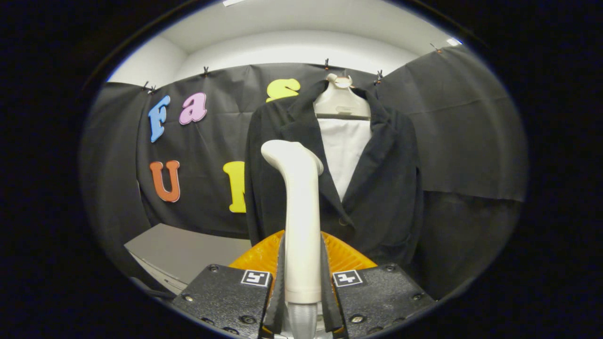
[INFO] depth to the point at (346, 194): 28.6 centimetres
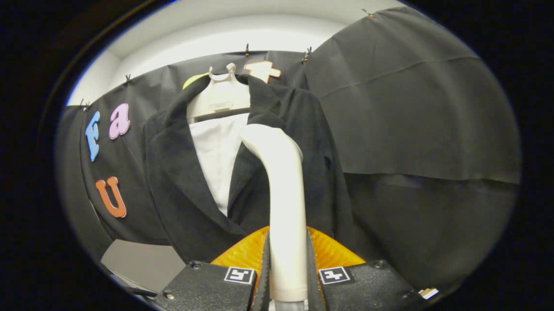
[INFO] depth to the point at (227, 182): 25.1 centimetres
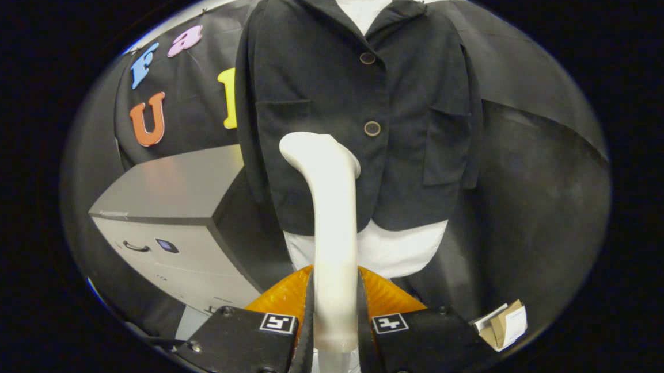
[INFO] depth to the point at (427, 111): 22.2 centimetres
